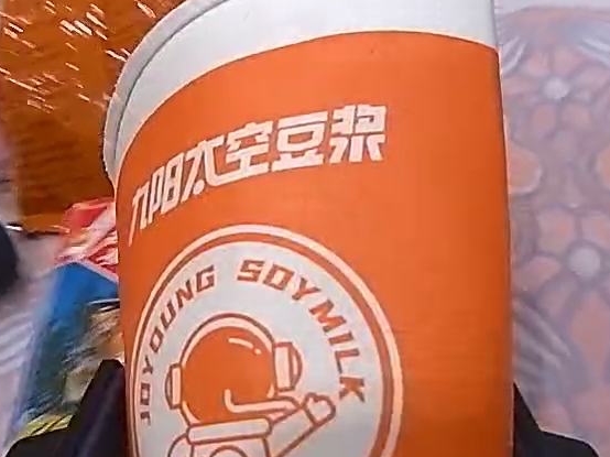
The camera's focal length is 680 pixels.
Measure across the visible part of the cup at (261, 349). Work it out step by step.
Actual size ~ 5.7 cm
Endpoints: (124, 358), (512, 335)
Size in pixels = sqrt((512 - 124)**2 + (358 - 335)**2) = 389 px
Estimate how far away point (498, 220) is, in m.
0.099
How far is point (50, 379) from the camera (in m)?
0.170
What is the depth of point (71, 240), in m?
0.204
